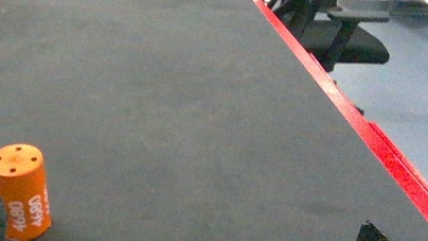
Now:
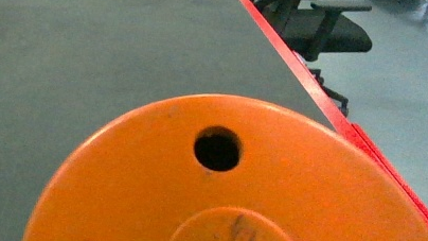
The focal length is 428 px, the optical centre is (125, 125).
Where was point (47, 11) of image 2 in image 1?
[66, 11]
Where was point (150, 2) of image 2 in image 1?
[168, 5]
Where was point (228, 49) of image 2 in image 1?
[244, 50]
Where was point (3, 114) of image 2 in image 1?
[23, 103]
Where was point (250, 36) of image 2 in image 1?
[266, 39]
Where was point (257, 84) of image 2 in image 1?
[273, 83]
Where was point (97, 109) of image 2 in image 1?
[115, 102]
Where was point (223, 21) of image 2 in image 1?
[239, 24]
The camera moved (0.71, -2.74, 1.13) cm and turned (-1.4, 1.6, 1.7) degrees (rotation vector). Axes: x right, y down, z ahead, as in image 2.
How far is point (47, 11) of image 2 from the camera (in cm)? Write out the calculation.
Match in image 1: (66, 11)
Lens distortion: small
Without the rotation = (66, 11) rotated by (1.4, -1.6, -1.7) degrees = (50, 1)
Shift in y = 1 - 11 = -10 px
Pixels from centre = 1 - 125 = -124 px
Depth = (focal length * move down - pixels from centre * move ahead) / shift = (428 * (-2.74) - (-124) * 1.13) / (-10) = (-1172.72 - (-140.12)) / (-10) = -1032.6 / (-10) = 103.3 cm
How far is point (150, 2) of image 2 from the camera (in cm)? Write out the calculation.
Match in image 1: (168, 5)
Lens distortion: small
Without the rotation = (168, 5) rotated by (1.4, -1.6, -1.7) degrees = (152, -7)
Shift in y = -7 - 2 = -9 px, too small to triangulate
Depth by eye ≈ 110.6 cm
